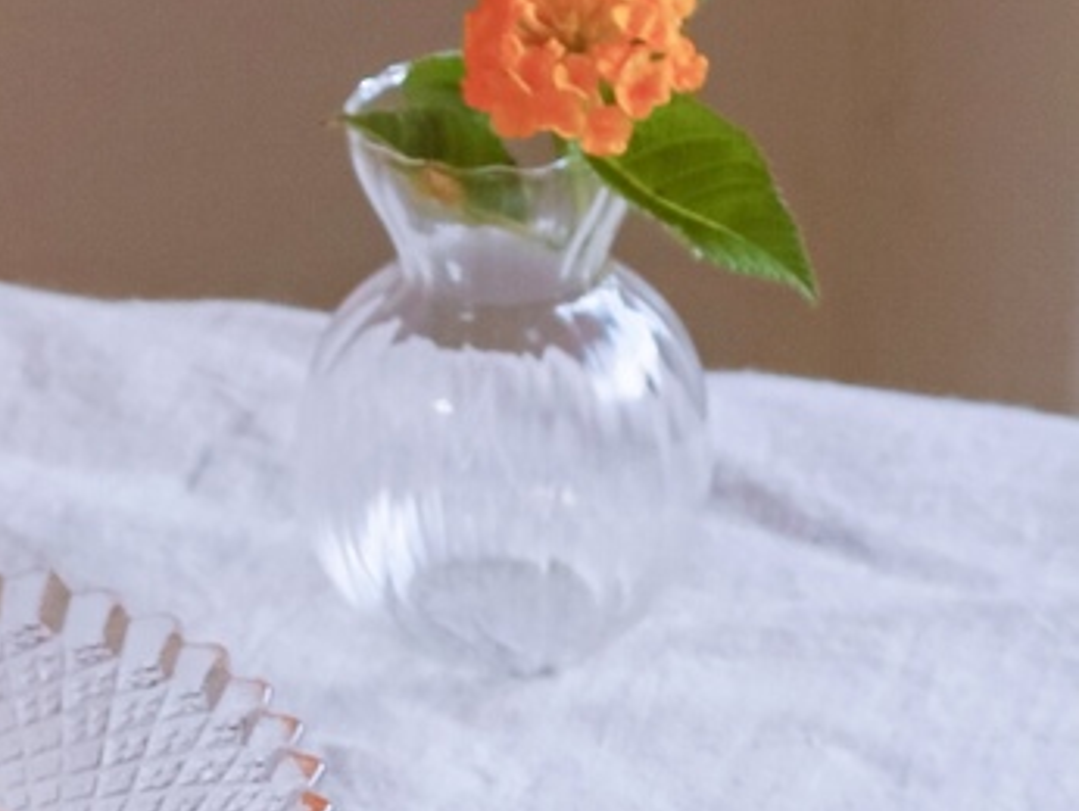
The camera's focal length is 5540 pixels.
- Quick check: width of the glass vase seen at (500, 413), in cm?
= 5.6
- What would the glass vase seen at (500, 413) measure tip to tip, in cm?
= 8.3
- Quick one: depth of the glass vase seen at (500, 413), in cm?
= 75.7
